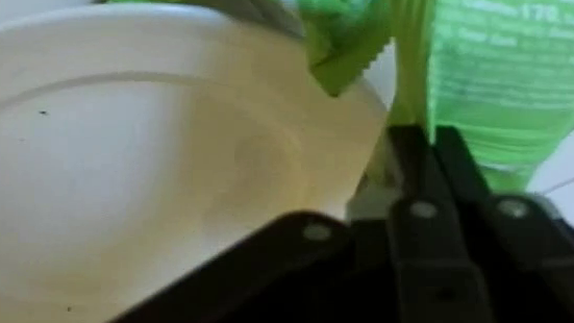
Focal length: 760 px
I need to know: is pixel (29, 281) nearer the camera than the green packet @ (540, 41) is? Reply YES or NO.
NO.
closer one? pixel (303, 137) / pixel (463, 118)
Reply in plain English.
Pixel (463, 118), it seems.
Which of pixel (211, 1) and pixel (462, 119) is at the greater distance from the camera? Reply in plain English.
My answer is pixel (211, 1).
